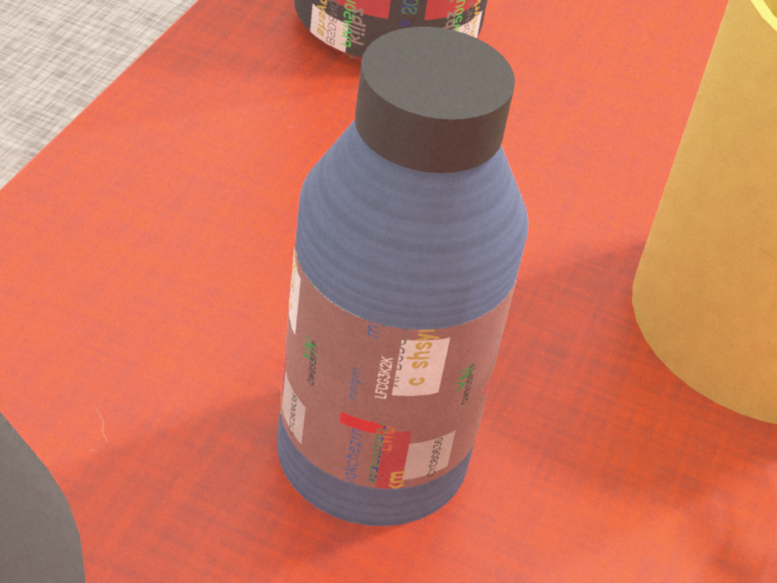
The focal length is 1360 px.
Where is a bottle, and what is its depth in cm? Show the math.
Position in the image: (401, 282)
Edges: (293, 265), (514, 288)
Size in the image = √((514 - 293)² + (288 - 265)²) = 222 px
Real size ≈ 4.7 cm
Depth = focal length · real size / size in the image = 1360 · 4.7 / 222 = 28.8 cm
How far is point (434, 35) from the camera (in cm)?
27.0
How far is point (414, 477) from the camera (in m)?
0.314
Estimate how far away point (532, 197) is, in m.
0.419
